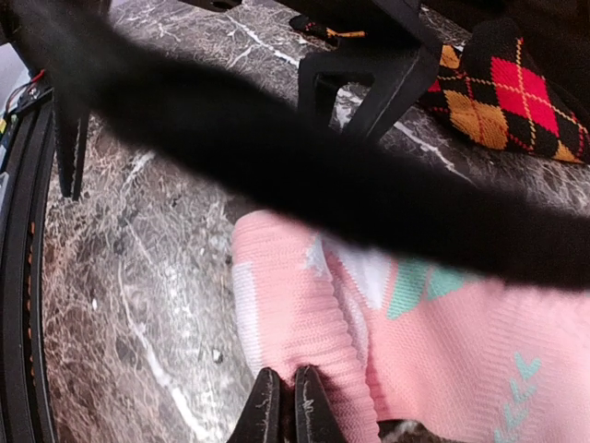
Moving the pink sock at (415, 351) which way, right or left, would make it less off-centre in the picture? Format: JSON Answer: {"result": "left"}
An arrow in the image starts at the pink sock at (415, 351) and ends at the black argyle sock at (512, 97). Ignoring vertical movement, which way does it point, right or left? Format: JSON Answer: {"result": "right"}
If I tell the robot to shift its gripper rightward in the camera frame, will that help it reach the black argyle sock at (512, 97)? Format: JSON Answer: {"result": "yes"}
